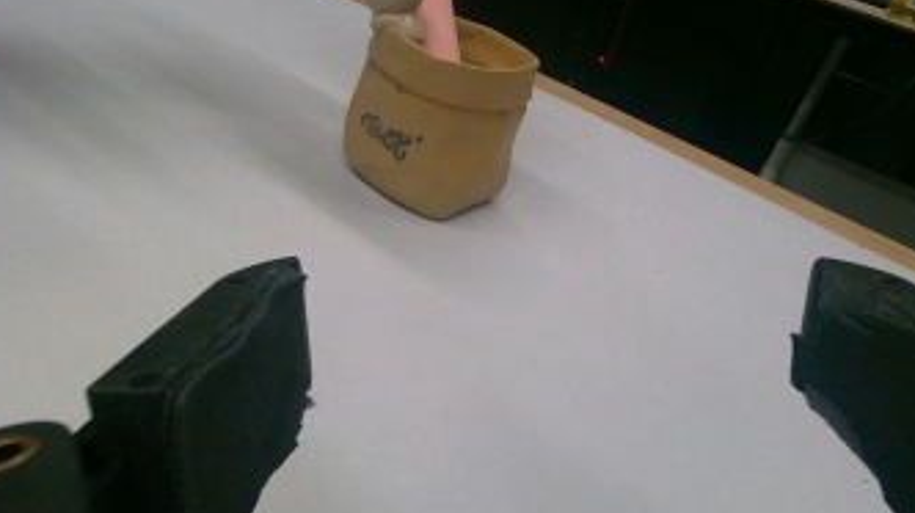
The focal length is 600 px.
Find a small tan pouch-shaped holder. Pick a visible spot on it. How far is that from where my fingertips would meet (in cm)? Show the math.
Where the fingertips would meet: at (550, 282), depth: about 11.2 cm
Small tan pouch-shaped holder: at (436, 108), depth: about 25.7 cm
Forward = object depth - fingertip depth = 25.7 - 11.2 = 14.5 cm
Right of the fingertips: about -3.7 cm
Down from the fingertips: about -6.6 cm
Total distance = sqrt(forward^2 + right^2 + down^2) = sqrt(14.5^2 + (-3.7)^2 + (-6.6)^2) = 16.4 cm
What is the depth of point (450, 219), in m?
0.29
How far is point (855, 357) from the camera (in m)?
0.08
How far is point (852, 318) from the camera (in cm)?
8.0
